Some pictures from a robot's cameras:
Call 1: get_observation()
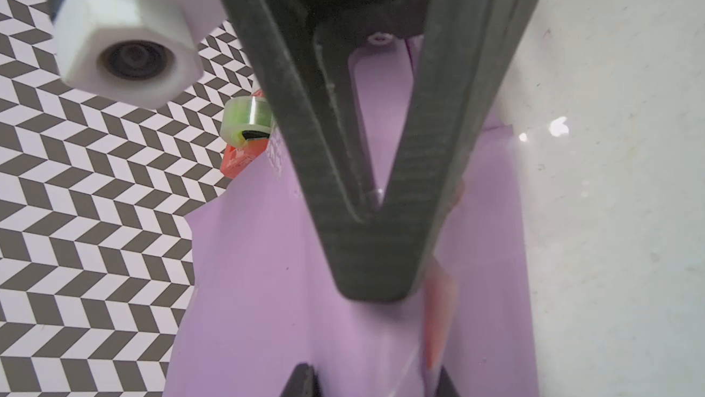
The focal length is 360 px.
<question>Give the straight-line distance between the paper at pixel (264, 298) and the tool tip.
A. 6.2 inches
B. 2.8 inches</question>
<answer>B</answer>
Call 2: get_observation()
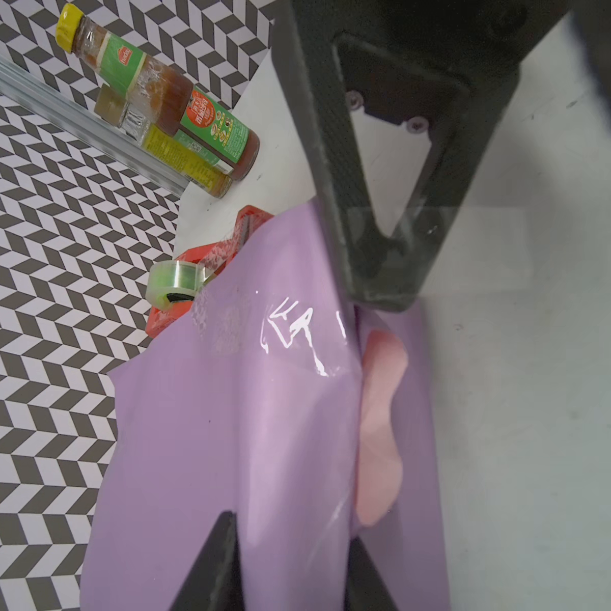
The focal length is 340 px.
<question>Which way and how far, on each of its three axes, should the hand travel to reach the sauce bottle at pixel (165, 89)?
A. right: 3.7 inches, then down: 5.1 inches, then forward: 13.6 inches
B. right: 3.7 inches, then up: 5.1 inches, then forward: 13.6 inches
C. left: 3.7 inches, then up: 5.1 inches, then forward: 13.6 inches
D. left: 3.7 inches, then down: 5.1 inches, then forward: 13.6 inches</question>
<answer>C</answer>
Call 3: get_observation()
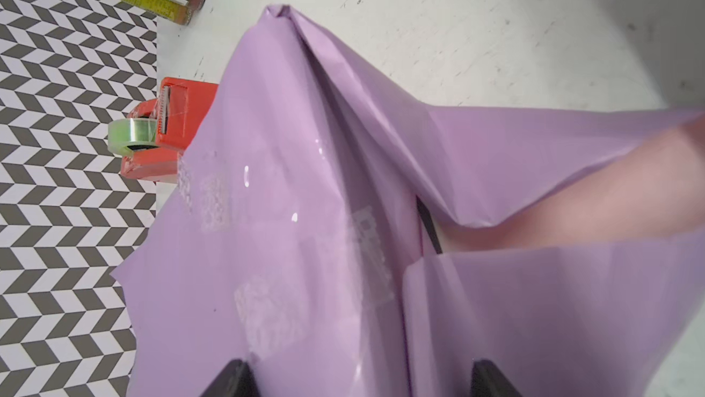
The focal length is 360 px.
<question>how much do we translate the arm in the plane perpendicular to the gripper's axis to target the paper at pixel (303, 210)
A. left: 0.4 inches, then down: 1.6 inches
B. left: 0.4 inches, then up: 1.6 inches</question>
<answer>B</answer>
